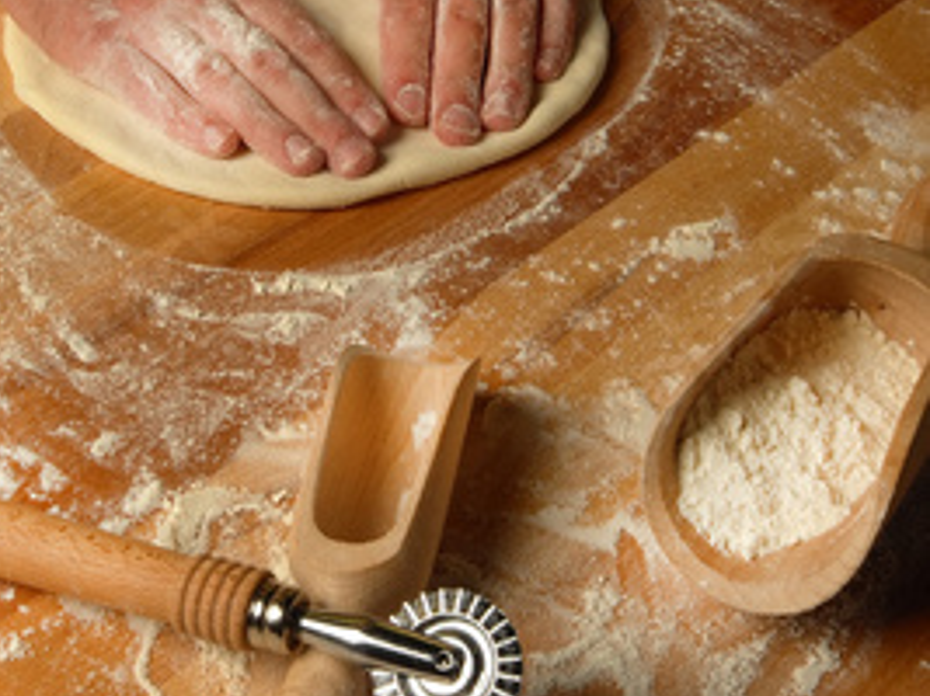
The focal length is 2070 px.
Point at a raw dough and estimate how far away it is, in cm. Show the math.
Position in the image: (262, 175)
Opposite edges: (40, 113), (590, 92)
Apparent size = √((590 - 40)² + (113 - 92)²) = 550 px
Physical size ≈ 22.7 cm
Distance from the camera = focal length · physical size / apparent size = 2070 · 22.7 / 550 = 85.4 cm
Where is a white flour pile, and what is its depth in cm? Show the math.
Position in the image: (792, 429)
Opposite edges: (705, 537), (876, 325)
Apparent size = √((876 - 705)² + (537 - 325)²) = 272 px
Physical size ≈ 9.4 cm
Distance from the camera = focal length · physical size / apparent size = 2070 · 9.4 / 272 = 71.5 cm
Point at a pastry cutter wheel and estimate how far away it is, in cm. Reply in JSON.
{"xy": [252, 607], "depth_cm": 63.6}
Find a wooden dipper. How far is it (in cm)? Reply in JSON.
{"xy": [363, 541], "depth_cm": 68.3}
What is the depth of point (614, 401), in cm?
76.0
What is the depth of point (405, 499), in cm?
67.7
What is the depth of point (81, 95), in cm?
86.6
